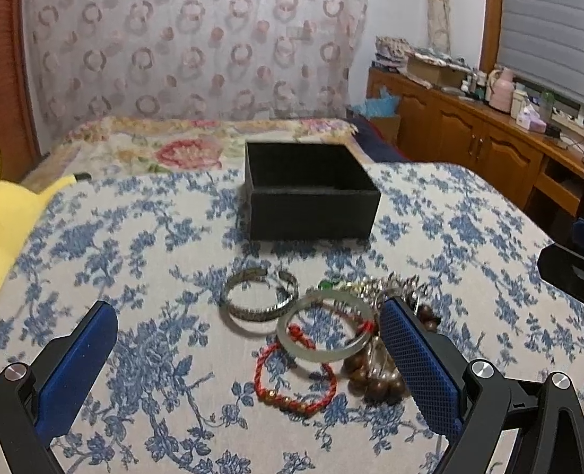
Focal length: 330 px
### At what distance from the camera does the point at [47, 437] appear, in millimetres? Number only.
50

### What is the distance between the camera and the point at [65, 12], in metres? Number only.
1.293

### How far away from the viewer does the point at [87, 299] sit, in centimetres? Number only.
23.2

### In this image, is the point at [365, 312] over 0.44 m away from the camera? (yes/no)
No.

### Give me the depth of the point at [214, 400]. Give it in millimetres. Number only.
188

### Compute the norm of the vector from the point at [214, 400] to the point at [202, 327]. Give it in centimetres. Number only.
6.2

